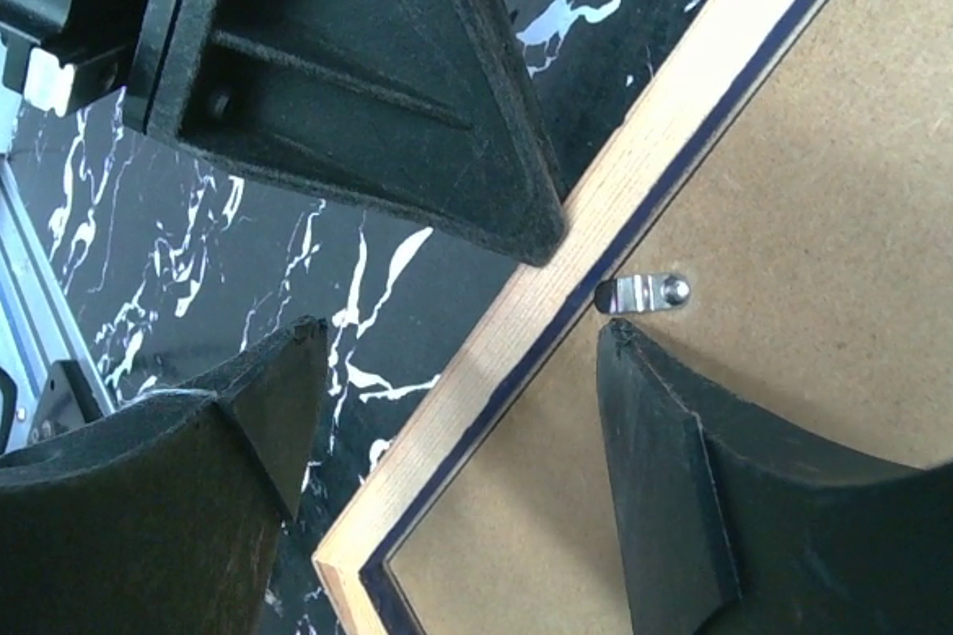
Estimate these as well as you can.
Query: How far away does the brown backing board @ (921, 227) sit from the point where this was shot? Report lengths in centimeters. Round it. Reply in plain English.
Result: 12 cm from the camera.
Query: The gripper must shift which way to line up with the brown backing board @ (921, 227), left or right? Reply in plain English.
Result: It's right for the brown backing board @ (921, 227).
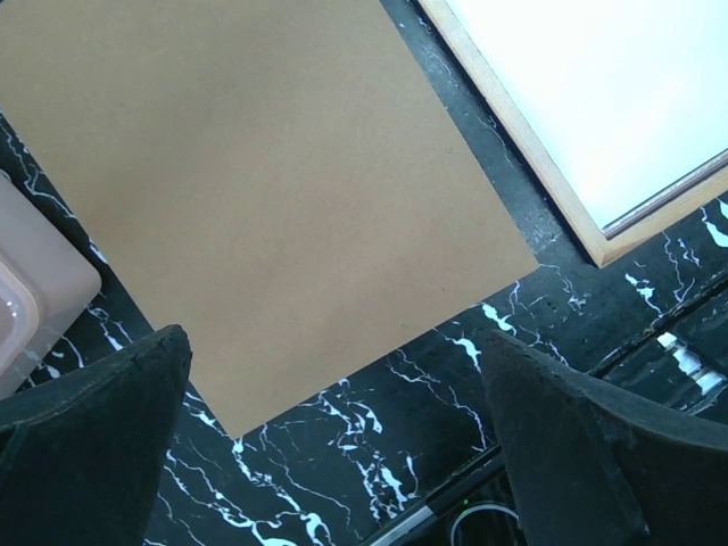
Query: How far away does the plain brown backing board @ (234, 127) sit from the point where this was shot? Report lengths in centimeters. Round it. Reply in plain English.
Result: 39 cm from the camera.
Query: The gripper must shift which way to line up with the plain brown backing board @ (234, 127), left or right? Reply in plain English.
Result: It's left for the plain brown backing board @ (234, 127).
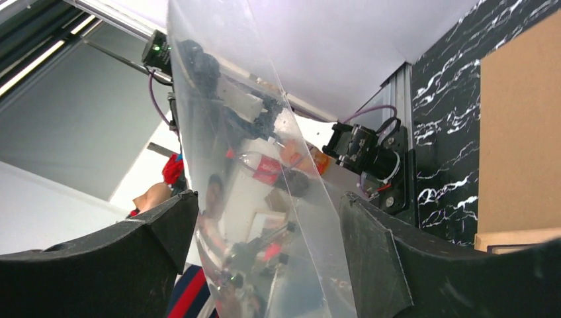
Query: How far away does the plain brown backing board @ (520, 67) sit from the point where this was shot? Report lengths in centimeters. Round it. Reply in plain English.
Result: 40 cm from the camera.
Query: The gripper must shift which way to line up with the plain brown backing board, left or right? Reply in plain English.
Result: It's right for the plain brown backing board.
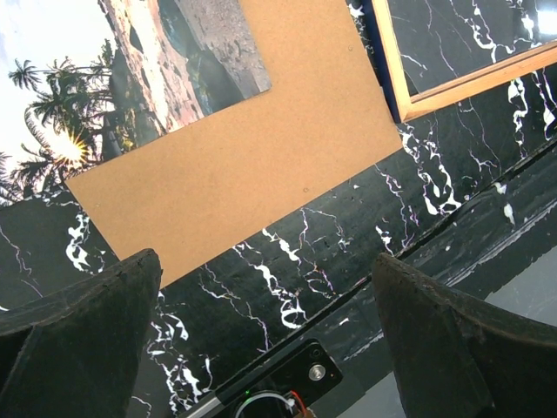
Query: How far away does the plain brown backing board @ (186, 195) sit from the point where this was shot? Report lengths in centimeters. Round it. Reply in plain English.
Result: 35 cm from the camera.
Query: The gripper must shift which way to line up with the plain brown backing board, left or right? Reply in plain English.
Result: It's left for the plain brown backing board.
